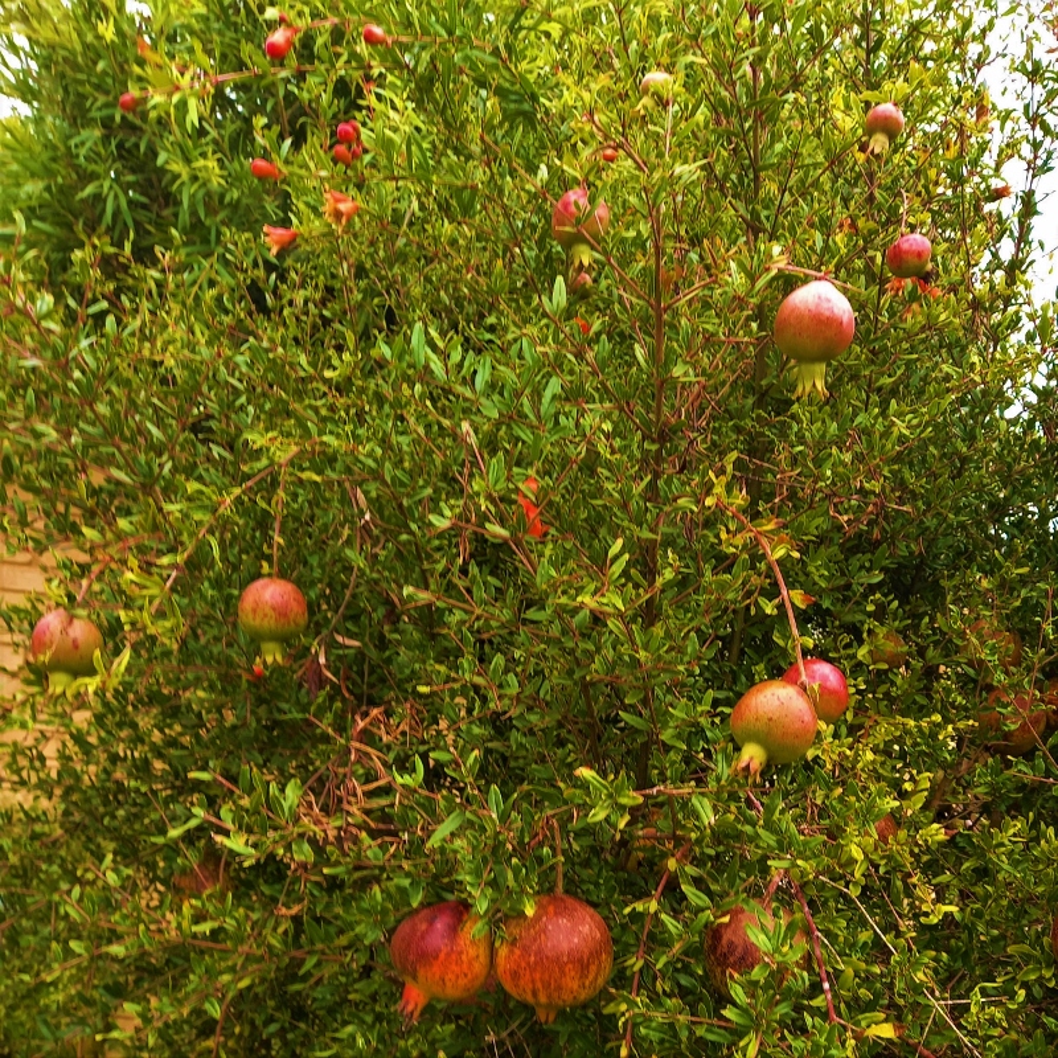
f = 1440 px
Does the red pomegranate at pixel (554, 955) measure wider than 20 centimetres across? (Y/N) N
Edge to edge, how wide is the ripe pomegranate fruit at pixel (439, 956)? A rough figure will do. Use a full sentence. Edge to edge, the ripe pomegranate fruit at pixel (439, 956) spans 7 centimetres.
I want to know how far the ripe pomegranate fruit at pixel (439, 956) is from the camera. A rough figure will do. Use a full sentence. From the lens, the ripe pomegranate fruit at pixel (439, 956) is about 102 centimetres away.
